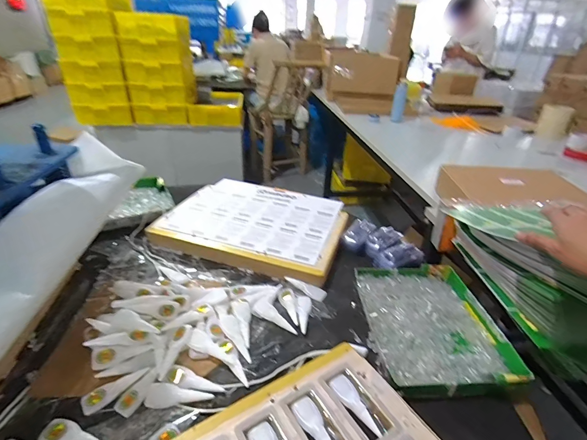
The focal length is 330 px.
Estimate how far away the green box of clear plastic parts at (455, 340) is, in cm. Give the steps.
Opposite edges: (354, 270), (534, 378)
Real span: about 37.5 cm
Span in the image = sqrt((534 - 354)^2 + (378 - 270)^2) = 210 px
Distance from the camera = focal length * real span / span in the image = 330 * 37.5 / 210 = 58.9 cm
